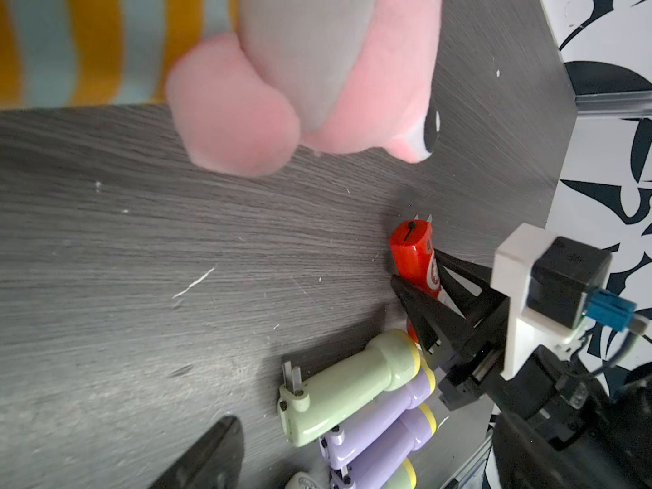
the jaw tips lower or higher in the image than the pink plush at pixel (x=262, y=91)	lower
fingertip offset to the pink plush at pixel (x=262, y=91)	left 1.1 in, up 3.5 in, forward 1.4 in
